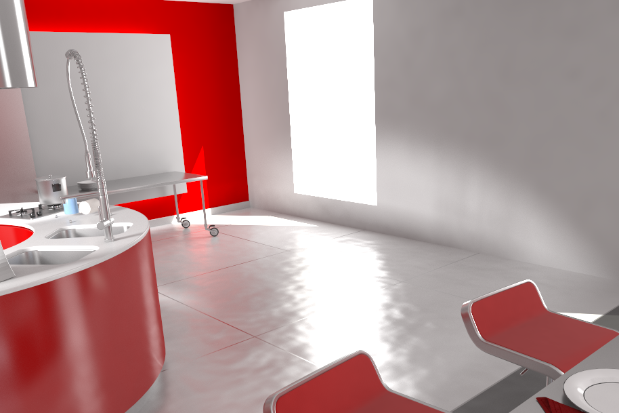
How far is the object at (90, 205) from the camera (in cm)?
364.5
